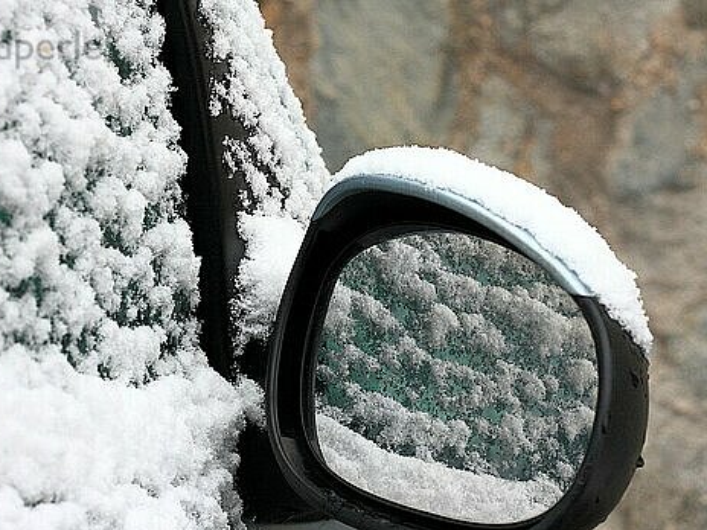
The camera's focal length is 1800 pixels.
Estimate, in the real 3D scene, the distance from pixel (67,460) to the black mirror housing near (297,361). Answer in inches.
about 8.7 inches
What's the length of the vector from the mirror glass near (454,378) to the car side mirror near (456,360) in inches?
about 0.4 inches
Guess how far the car side mirror is from the lens. Answer in inches.
about 39.2 inches
Which would the camera see as farther away: the black mirror housing or pixel (79,58)?
the black mirror housing
